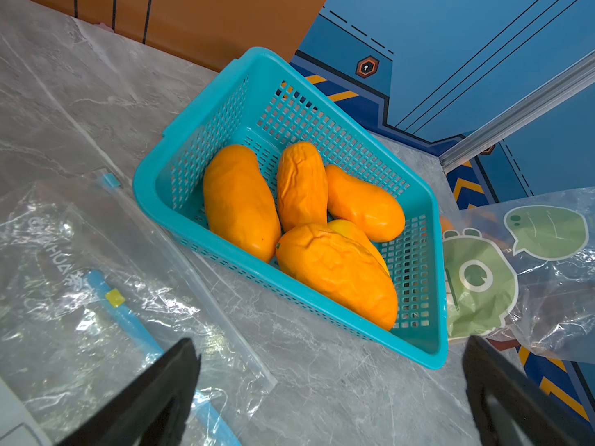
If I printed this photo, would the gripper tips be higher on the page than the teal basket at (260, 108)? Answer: No.
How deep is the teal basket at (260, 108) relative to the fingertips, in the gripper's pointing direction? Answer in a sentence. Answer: The remaining forward travel before the fingers are even with the teal basket is 34.3 cm.
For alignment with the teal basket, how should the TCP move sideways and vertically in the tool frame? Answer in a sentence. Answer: In the plane normal to the approach direction, the tool must move to align with the teal basket by 10.3 cm to the left and 1.3 cm up.
